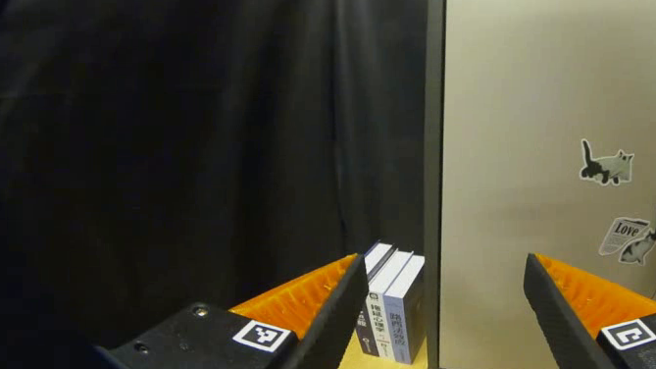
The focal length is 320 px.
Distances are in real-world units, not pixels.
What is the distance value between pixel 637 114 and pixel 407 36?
2.057 feet

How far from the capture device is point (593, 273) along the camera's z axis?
225mm

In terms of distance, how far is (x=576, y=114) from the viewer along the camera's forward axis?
0.622 ft

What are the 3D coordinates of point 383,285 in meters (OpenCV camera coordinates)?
(0.080, 0.196, 0.509)

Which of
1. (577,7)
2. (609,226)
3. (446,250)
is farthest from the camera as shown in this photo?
(446,250)

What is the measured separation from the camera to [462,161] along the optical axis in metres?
0.262

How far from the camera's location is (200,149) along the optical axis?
518mm

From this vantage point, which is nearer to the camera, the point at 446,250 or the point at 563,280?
the point at 563,280

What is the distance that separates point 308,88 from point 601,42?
0.647m

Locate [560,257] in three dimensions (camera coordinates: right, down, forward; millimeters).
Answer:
(214, 96, 240)

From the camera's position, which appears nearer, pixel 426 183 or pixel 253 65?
pixel 426 183

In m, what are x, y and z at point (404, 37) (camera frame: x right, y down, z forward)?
(0.170, -0.405, 0.672)

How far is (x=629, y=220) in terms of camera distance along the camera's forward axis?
0.615 ft

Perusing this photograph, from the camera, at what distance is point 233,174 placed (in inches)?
23.17

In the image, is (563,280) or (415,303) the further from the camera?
(415,303)

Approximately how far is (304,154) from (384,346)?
1.691 feet

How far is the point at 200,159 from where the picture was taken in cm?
52.1

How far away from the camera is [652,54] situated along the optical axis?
0.128 m

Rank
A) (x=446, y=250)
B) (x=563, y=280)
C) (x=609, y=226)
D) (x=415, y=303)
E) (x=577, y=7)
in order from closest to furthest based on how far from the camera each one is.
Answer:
(x=563, y=280) → (x=577, y=7) → (x=609, y=226) → (x=446, y=250) → (x=415, y=303)

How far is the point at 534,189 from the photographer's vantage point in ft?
0.764

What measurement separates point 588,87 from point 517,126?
7.5cm

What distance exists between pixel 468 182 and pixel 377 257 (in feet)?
1.114

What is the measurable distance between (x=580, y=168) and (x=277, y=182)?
23.20 inches
